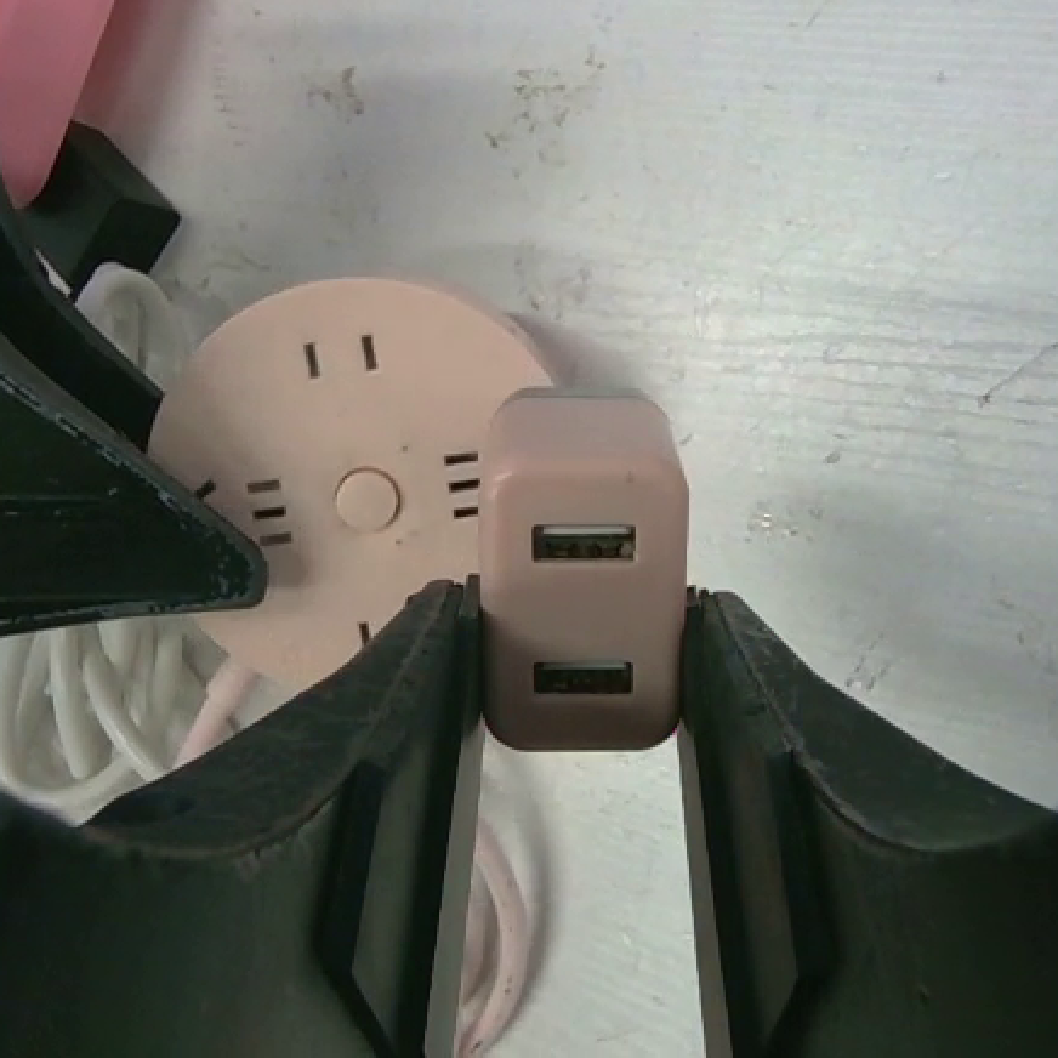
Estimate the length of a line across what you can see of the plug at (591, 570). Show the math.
True size ≈ 2.6 cm
Endpoints: (481, 570), (685, 570)
Size in the image = 685 − 481 = 204 px
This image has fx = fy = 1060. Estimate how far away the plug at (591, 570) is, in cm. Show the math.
Distance from the camera = focal length × true size ÷ size in the image = 1060 × 2.6 ÷ 204 = 13.5 cm
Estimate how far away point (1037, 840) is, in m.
0.04
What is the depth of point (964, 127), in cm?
23.6
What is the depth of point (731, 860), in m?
0.11
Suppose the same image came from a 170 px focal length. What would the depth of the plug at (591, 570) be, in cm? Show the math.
Distance from the camera = focal length × true size ÷ size in the image = 170 × 2.6 ÷ 204 = 2.2 cm
